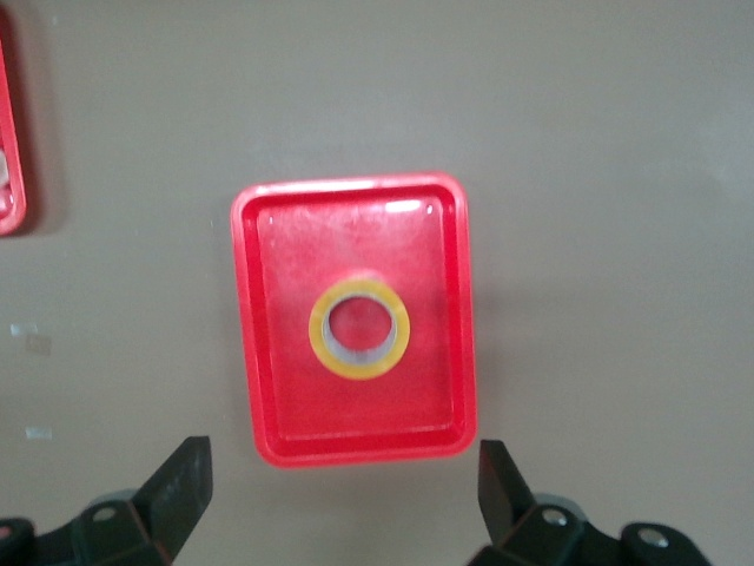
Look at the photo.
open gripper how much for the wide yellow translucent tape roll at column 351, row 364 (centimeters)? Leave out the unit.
11.1
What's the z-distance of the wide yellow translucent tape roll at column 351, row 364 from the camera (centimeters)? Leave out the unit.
51.1
